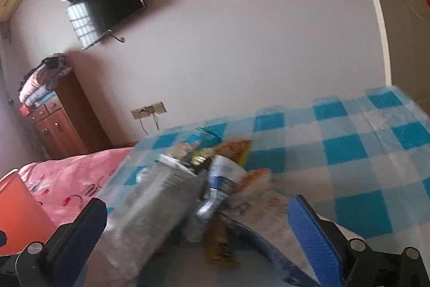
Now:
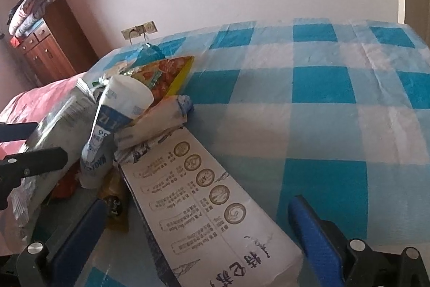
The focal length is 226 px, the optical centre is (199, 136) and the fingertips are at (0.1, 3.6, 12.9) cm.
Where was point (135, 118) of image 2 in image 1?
[244, 185]
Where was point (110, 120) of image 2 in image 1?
[229, 188]
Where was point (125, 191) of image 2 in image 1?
[229, 239]
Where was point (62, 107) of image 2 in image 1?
[154, 179]
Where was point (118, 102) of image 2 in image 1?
[231, 174]
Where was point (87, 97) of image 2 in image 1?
[180, 171]
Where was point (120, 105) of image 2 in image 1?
[233, 176]
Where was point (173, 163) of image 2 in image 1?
[271, 212]
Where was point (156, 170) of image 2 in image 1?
[261, 217]
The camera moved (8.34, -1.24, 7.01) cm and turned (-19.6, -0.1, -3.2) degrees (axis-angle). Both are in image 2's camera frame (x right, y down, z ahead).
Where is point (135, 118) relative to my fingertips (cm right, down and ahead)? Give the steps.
Match in image 1: (244, 185)
Lens distortion: small
Corrected for the turn = (244, 185) rotated by (19.6, 0.1, 3.2) degrees = (243, 109)
Disparity in x = 243 − 135 = 108 px
Pixels from centre = 243 − 199 = 44 px
Depth = (focal length × move right − pixels from centre × move ahead) ÷ disparity = (226 × 8.34 − 44 × 7.01) ÷ 108 = (1884.84 − 308.44) ÷ 108 = 1576.4 ÷ 108 = 14.6 cm
Right of the camera ≈ -4.3 cm
Down from the camera ≈ -1.2 cm
Offset = (right, down, depth) − fingertips = (-4.3, -1.2, 14.6) − (0.1, 3.6, 12.9) = (-4.4, -4.8, 1.7) cm
Is that point where the fingertips would close? no
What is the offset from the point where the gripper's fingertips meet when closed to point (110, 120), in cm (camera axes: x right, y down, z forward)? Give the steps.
Match in image 1: (229, 188)
Lens distortion: small
Corrected for the turn = (229, 188) rotated by (19.6, 0.1, 3.2) degrees = (228, 111)
Disparity in x = 228 − 110 = 118 px
Pixels from centre = 228 − 199 = 29 px
Depth = (focal length × move right − pixels from centre × move ahead) ÷ disparity = (226 × 8.34 − 29 × 7.01) ÷ 118 = (1884.84 − 203.29) ÷ 118 = 1681.55 ÷ 118 = 14.3 cm
Right of the camera ≈ -5.9 cm
Down from the camera ≈ -1.1 cm
Offset = (right, down, depth) − fingertips = (-5.9, -1.1, 14.3) − (0.1, 3.6, 12.9) = (-6.0, -4.7, 1.4) cm
Is that point where the fingertips would close? no
